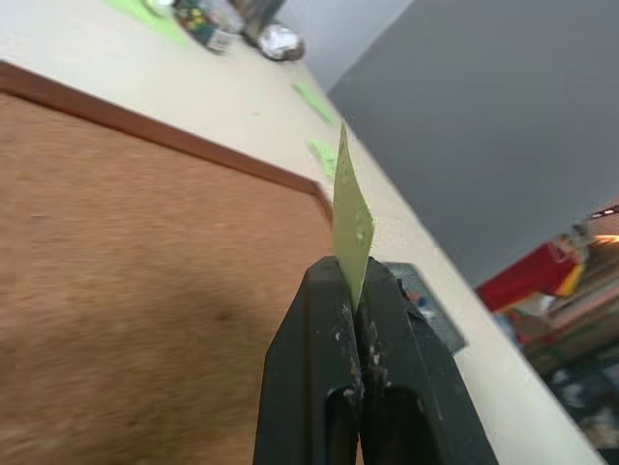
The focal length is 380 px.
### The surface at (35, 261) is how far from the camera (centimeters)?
12.2 centimeters.

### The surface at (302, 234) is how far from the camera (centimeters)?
27.4 centimeters.

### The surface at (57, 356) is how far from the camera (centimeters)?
10.9 centimeters.

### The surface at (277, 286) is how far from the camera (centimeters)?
21.0 centimeters.

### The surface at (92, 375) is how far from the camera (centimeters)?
11.2 centimeters.

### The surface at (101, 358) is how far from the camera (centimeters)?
11.7 centimeters.

